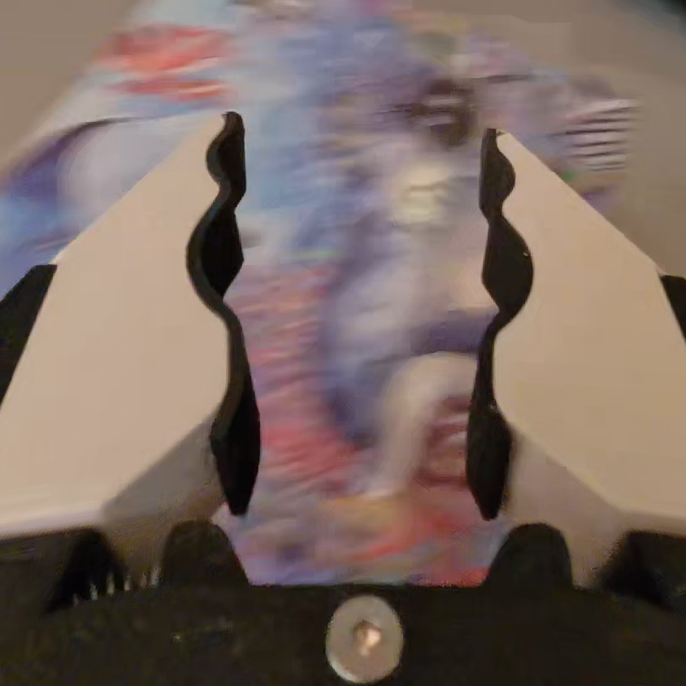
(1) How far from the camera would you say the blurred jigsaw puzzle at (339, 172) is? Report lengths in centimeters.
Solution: It's about 25.7 centimeters away.
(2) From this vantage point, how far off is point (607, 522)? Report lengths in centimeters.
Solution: Close to 6.8 centimeters.
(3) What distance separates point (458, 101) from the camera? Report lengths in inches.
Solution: Approximately 10.8 inches.
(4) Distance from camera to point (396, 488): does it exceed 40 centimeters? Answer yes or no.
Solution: No
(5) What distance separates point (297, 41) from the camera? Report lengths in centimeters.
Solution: Estimated at 27.1 centimeters.
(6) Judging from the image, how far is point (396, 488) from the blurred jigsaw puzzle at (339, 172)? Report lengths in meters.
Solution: That's roughly 0.119 meters.
